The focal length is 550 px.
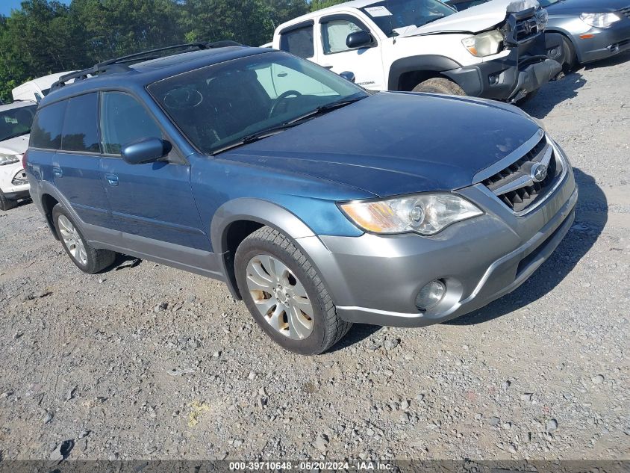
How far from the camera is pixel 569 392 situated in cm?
252

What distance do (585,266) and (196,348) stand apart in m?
2.55

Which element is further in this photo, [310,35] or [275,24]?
[275,24]

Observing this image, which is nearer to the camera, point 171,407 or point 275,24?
point 171,407

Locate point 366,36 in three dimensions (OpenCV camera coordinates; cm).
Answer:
(64, -250, 688)

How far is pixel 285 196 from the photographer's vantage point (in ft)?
9.37

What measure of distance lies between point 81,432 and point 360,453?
161cm

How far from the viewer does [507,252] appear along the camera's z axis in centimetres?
270

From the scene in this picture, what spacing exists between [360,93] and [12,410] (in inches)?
127

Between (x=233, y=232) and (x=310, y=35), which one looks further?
(x=310, y=35)

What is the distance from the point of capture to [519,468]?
7.26 feet

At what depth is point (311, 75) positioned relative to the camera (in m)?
4.32

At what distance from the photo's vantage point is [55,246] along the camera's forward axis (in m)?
6.57

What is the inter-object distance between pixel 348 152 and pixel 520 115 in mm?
1297

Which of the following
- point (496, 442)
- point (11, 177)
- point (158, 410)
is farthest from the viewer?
point (11, 177)

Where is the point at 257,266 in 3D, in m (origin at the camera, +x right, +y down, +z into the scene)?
(-0.33, 0.17, 3.17)

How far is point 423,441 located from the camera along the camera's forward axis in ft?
8.09

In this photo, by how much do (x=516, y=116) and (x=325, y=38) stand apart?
4.79 metres

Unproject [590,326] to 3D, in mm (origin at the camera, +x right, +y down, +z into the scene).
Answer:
(1461, 478, 2911)

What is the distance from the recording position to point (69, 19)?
46.0 m

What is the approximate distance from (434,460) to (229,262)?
5.53 ft

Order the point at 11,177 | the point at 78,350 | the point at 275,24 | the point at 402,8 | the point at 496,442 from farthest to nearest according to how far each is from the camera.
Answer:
the point at 275,24 > the point at 11,177 > the point at 402,8 > the point at 78,350 > the point at 496,442

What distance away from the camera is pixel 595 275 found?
335 cm
